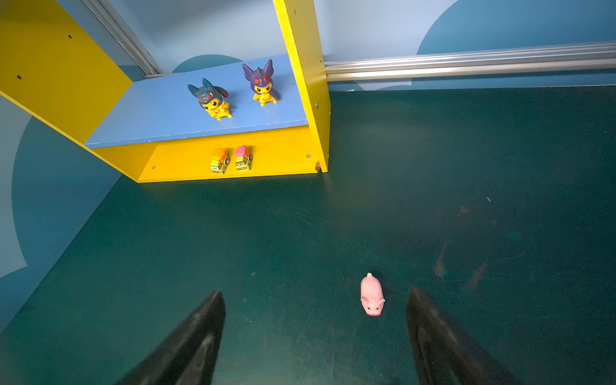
Operator: What forward distance along the tool axis separates the fingertips from the small pink soft-plastic pig (mm)?
Robot: 140
Operator: do i go right to grab the small pink soft-plastic pig? (Y/N)
Robot: Y.
